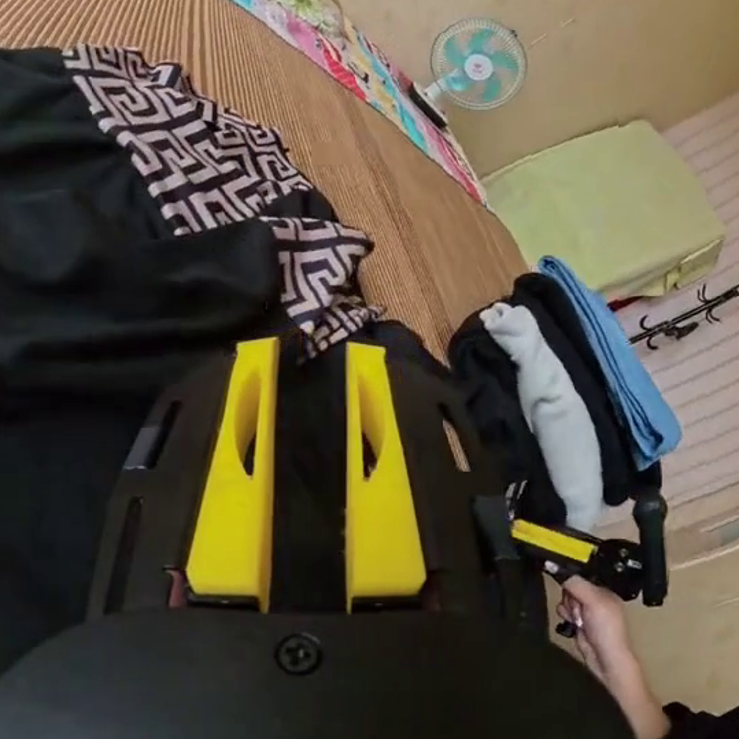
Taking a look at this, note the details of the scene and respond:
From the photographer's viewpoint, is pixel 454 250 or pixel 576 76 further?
pixel 576 76

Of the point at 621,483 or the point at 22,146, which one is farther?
the point at 621,483

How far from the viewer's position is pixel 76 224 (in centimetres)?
15.9

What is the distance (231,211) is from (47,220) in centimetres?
13.8

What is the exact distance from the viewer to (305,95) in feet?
1.84

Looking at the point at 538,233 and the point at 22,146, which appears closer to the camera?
the point at 22,146

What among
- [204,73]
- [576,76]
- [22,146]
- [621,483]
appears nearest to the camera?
[22,146]

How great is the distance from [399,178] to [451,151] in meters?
0.87

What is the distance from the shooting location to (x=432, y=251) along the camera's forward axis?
0.70m

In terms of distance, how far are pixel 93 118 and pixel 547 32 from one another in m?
2.21

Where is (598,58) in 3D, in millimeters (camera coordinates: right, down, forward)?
(1338, -1672, 1516)

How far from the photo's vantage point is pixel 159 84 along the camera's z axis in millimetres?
245

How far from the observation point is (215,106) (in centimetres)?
31.4

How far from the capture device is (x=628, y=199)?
6.516 feet

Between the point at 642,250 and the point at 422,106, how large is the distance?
1.58 meters

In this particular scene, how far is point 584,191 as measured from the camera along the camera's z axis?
6.857ft

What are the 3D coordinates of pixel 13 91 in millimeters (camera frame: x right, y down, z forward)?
(-232, -186, 142)

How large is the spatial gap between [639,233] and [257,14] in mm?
2349

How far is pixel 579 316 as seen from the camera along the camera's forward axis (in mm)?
516

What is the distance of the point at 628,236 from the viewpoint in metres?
2.00

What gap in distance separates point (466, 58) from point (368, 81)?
0.62 m

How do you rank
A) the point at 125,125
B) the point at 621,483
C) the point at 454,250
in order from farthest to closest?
the point at 454,250
the point at 621,483
the point at 125,125

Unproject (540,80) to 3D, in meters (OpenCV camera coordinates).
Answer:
(0.989, -1.543, 1.656)
